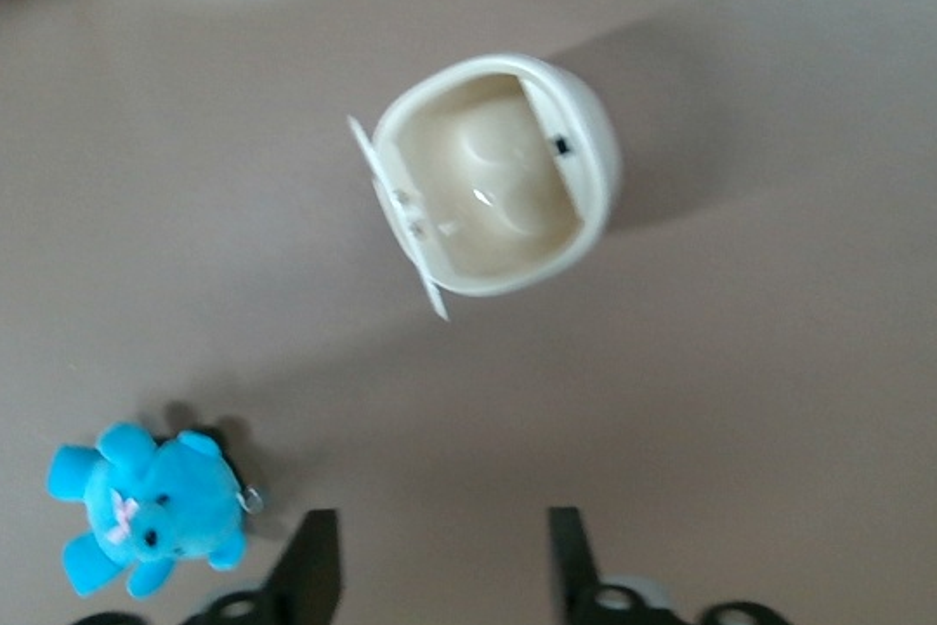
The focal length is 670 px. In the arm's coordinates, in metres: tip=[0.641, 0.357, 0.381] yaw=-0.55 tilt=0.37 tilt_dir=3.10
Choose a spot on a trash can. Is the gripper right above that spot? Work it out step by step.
Trash can: pixel (596, 160)
Spot straight below the gripper: (641, 213)
Error right in the picture: about -0.012 m
Error up in the picture: about 0.054 m
Picture right, in the arm's axes = (cos(yaw), sin(yaw)) = (cos(-0.55), sin(-0.55)) = (0.853, -0.523)
Picture up, in the arm's axes = (-sin(yaw), cos(yaw)) = (0.523, 0.853)
Move = error right * picture right + error up * picture up = -0.012 * (0.853, -0.523) + 0.054 * (0.523, 0.853) = (0.018, 0.052) m
New position = tip + move = (0.641, 0.357) + (0.018, 0.052) = (0.659, 0.409) m
Distance to move = sqrt(0.018^2 + 0.052^2) = 0.055 m
Lined up (within 0.02 m)? 0.055 >= 0.02, so no
